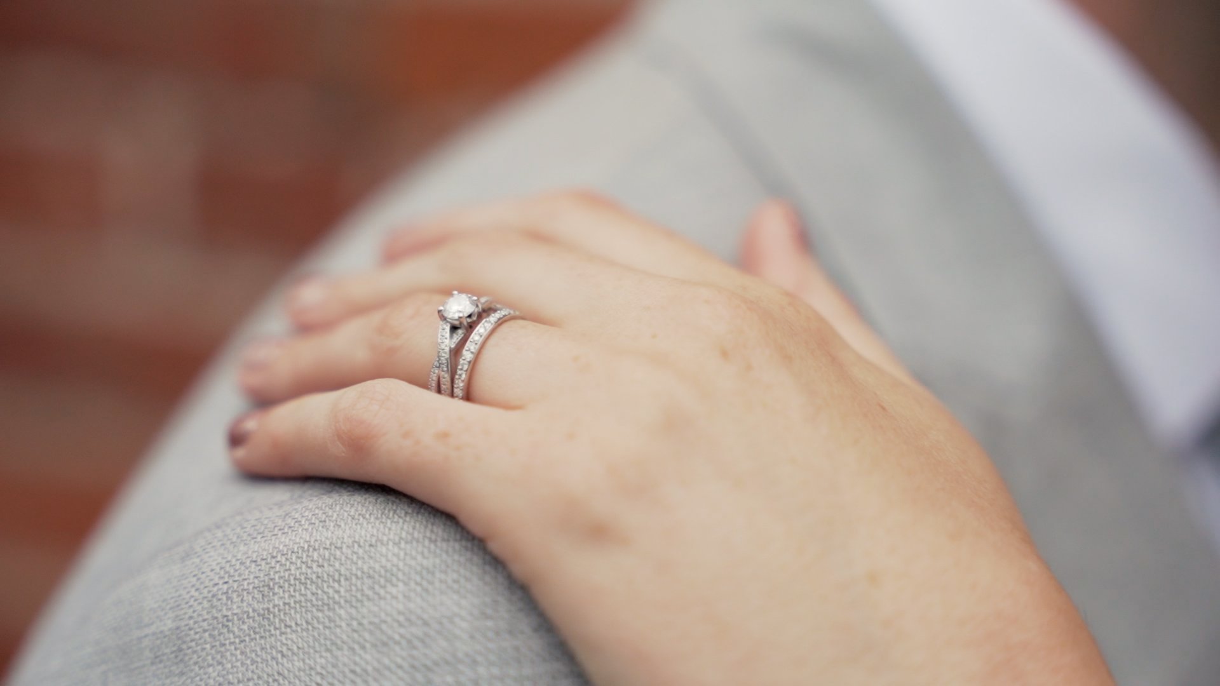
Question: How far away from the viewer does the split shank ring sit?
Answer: 172 mm.

